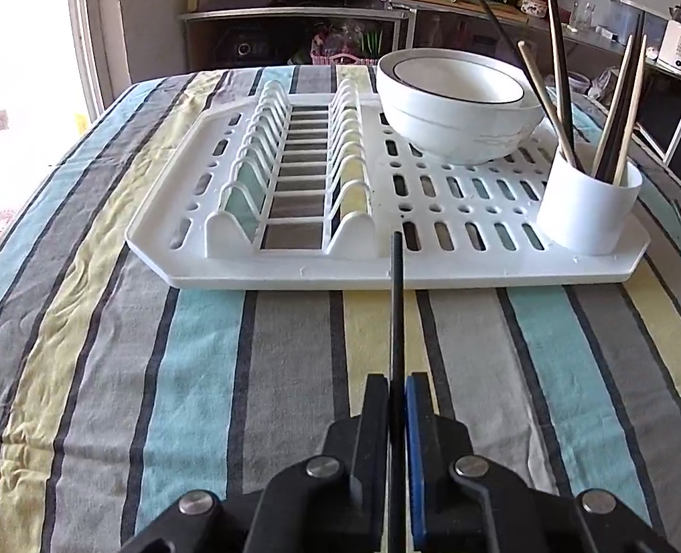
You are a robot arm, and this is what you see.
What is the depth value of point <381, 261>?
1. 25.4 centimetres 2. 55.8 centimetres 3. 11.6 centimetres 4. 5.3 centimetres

1

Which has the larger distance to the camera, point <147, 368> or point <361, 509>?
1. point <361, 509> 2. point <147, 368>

2

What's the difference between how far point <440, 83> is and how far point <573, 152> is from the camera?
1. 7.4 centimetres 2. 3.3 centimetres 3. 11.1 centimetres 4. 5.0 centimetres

3

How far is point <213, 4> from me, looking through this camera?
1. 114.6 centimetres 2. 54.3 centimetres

1

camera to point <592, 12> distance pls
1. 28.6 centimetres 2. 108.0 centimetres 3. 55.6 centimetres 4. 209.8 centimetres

2

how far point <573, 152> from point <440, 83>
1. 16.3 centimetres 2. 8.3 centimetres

1

